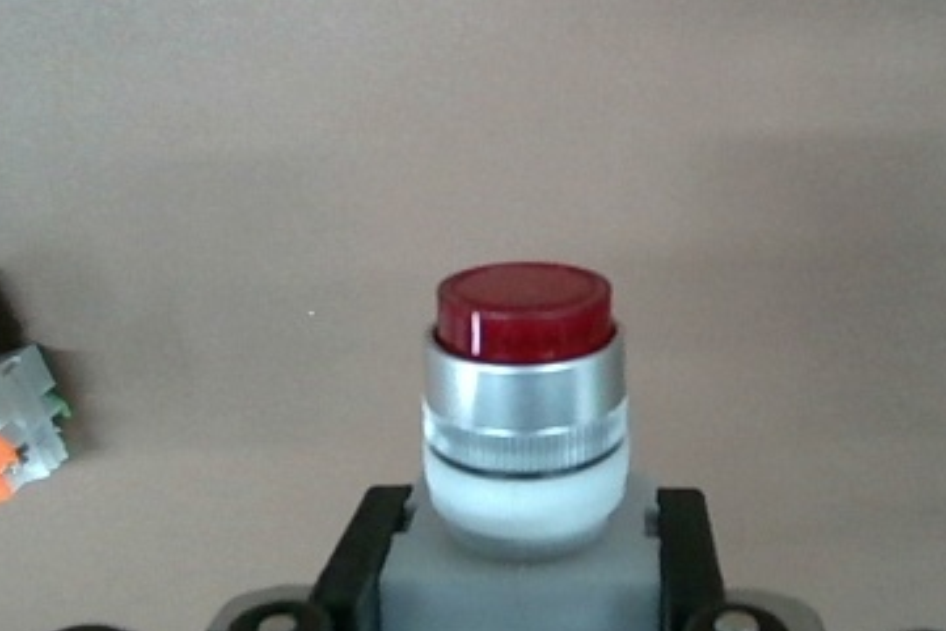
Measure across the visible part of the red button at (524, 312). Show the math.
True size ≈ 2.2 cm
Opposite edges: (438, 312), (609, 312)
Size in pixels = 609 − 438 = 171 px
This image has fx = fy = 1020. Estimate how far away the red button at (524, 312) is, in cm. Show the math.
Distance from the camera = focal length × true size ÷ size in pixels = 1020 × 2.2 ÷ 171 = 13.1 cm
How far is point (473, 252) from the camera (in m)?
0.286
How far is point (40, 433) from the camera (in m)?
0.289
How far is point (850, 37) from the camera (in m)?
0.268
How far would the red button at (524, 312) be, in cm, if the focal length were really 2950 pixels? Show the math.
Distance from the camera = focal length × true size ÷ size in pixels = 2950 × 2.2 ÷ 171 = 38.0 cm
